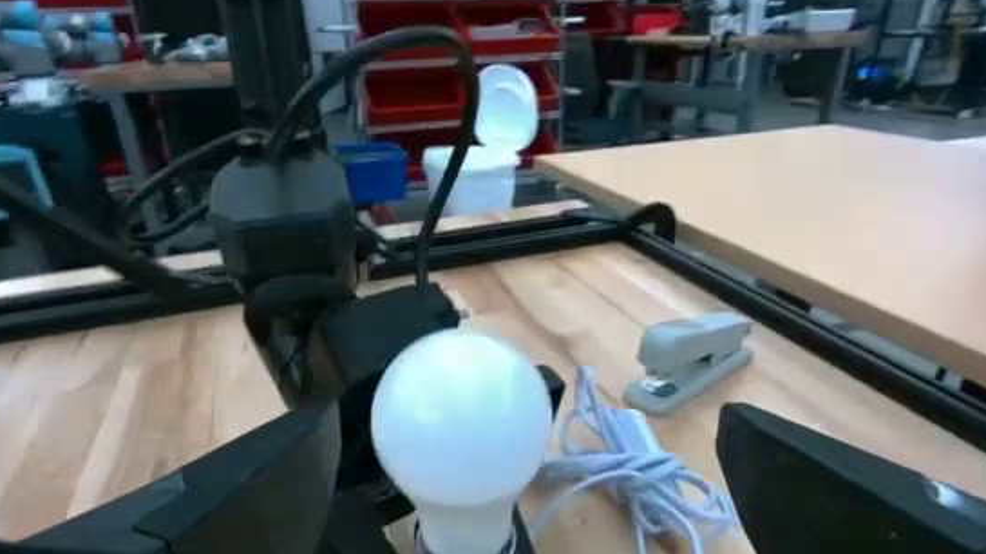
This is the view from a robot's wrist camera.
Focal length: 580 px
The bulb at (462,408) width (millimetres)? 54 mm
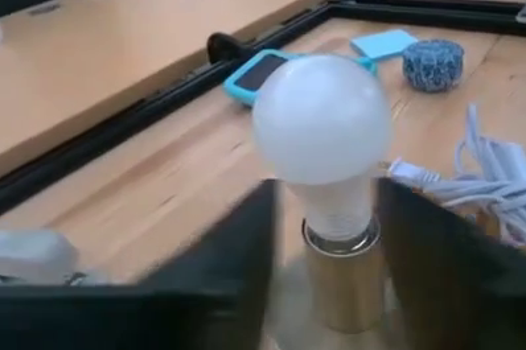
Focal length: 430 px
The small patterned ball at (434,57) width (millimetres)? 58 mm
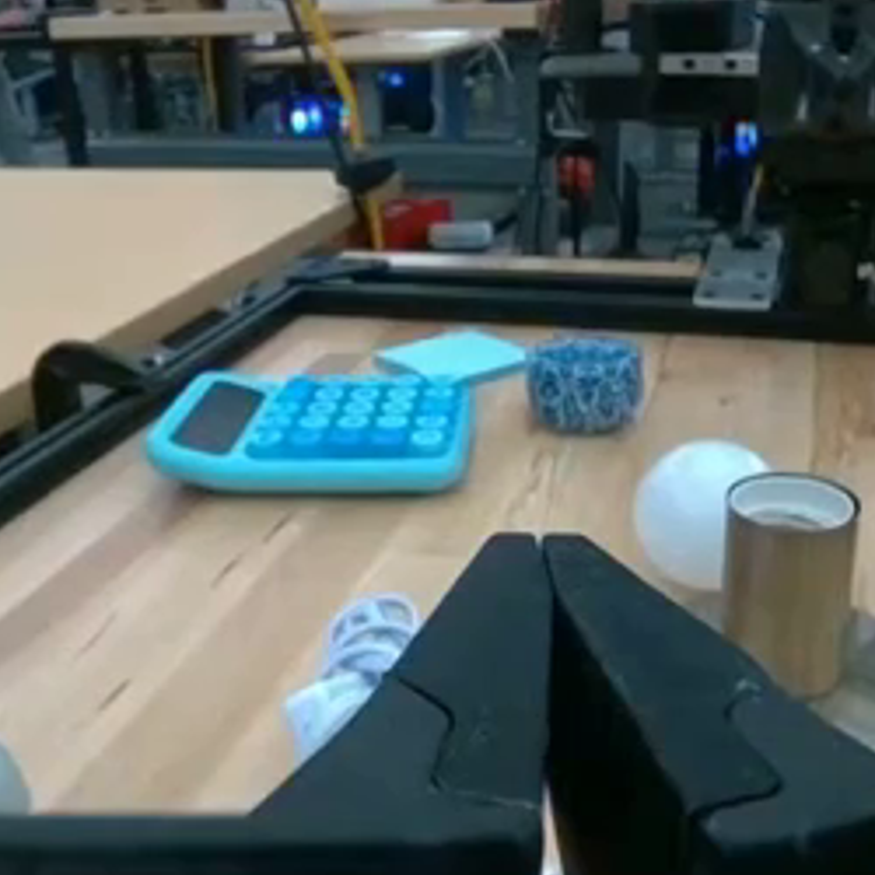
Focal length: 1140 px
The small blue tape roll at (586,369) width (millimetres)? 57 mm
